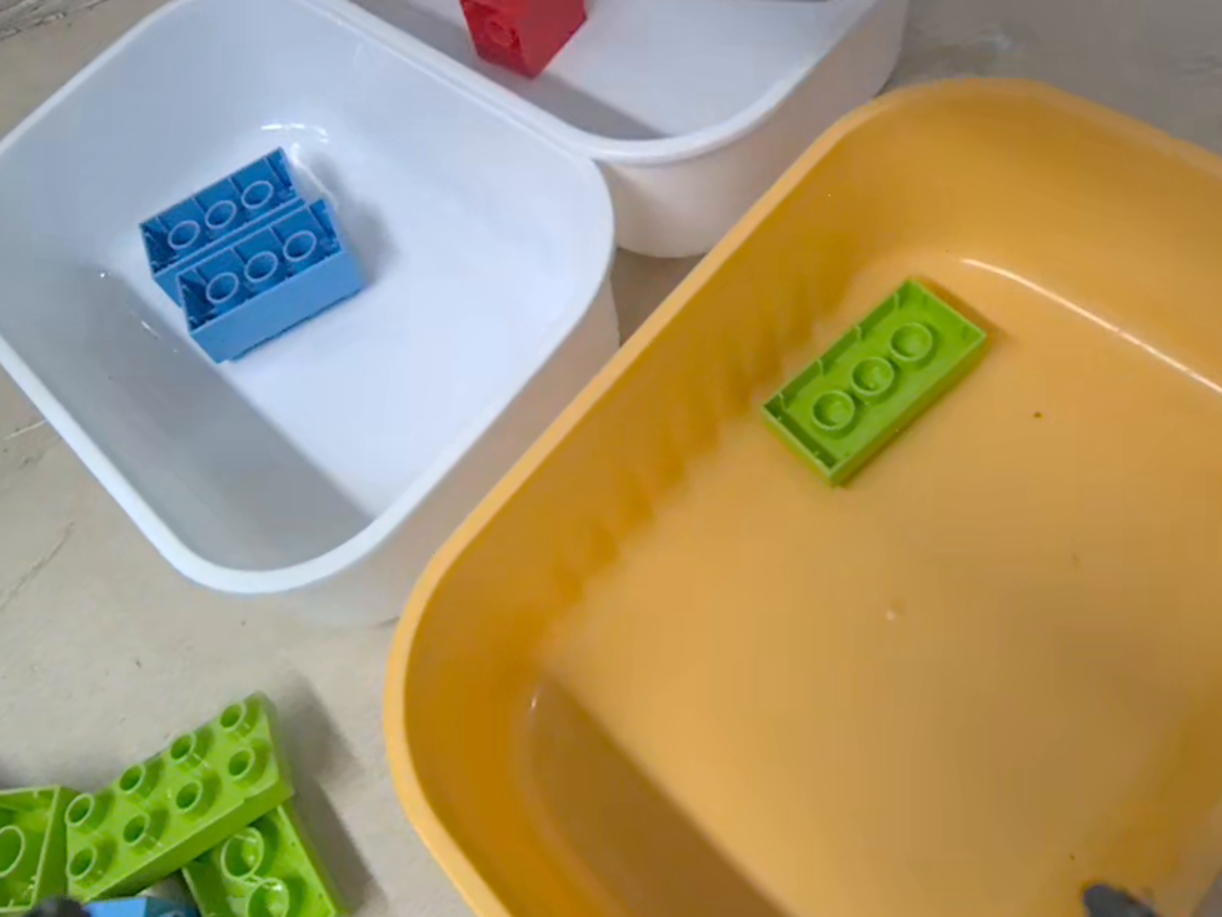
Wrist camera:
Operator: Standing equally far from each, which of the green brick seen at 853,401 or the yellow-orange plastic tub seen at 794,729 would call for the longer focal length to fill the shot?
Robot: The green brick.
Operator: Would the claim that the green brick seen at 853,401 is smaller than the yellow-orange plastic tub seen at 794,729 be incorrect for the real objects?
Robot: No.
